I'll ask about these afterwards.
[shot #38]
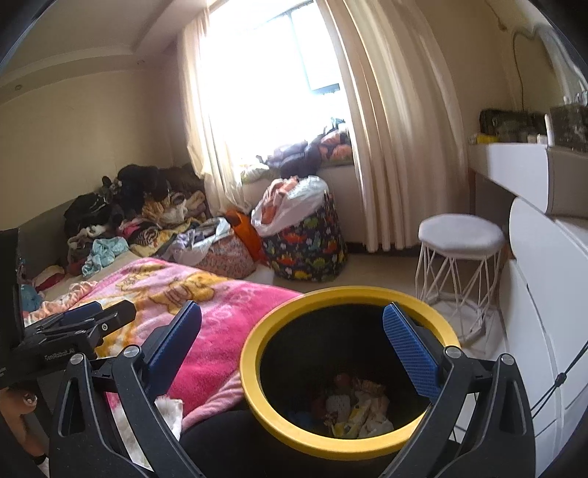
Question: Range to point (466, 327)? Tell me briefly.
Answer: The depth of point (466, 327) is 2.3 ft.

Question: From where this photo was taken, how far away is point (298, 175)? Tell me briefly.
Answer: Relative to the camera, point (298, 175) sits at a depth of 5.0 ft.

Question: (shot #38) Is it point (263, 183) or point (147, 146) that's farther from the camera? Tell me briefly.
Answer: Seen from the camera, of point (263, 183) and point (147, 146) the further one is point (147, 146).

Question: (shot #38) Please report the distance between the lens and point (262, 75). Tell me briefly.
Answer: From the lens, point (262, 75) is about 6.8 ft away.

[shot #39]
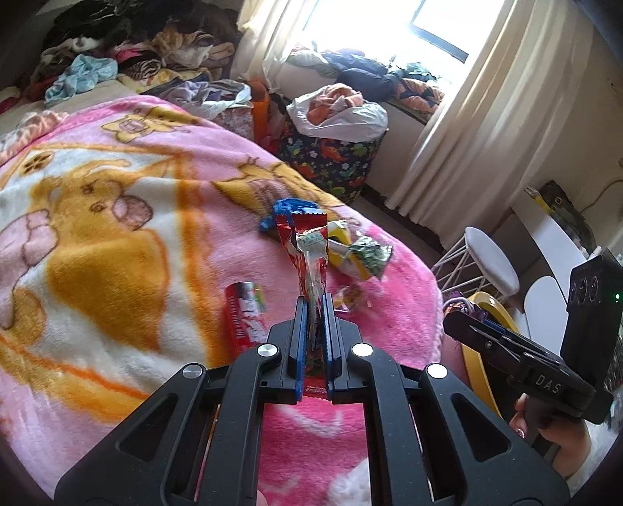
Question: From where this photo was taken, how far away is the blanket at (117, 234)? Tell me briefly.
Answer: The blanket at (117, 234) sits 0.6 ft from the camera.

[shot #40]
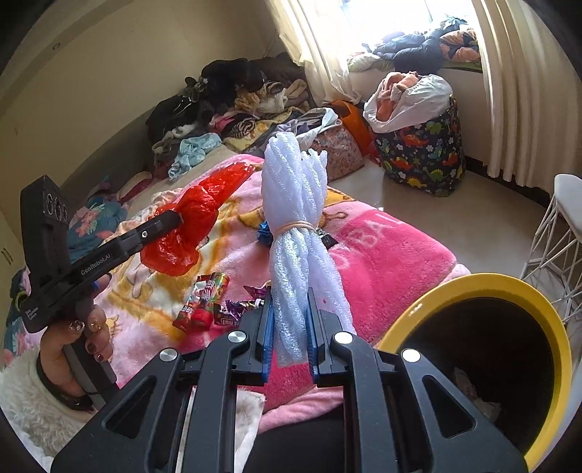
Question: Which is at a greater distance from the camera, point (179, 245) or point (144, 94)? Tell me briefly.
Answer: In this photo, of point (179, 245) and point (144, 94), the more distant one is point (144, 94).

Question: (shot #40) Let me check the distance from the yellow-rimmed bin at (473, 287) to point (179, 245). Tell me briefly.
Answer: The 3D distance between the yellow-rimmed bin at (473, 287) and point (179, 245) comes to 1.0 ft.

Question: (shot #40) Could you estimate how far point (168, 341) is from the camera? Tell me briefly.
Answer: The estimated depth of point (168, 341) from the camera is 1.0 ft.

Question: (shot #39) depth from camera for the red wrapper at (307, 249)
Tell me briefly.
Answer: The z-distance from the camera to the red wrapper at (307, 249) is 0.4 ft.

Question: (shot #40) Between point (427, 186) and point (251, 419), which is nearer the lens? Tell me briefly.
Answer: Measured from the camera, the closer of point (251, 419) and point (427, 186) is point (251, 419).

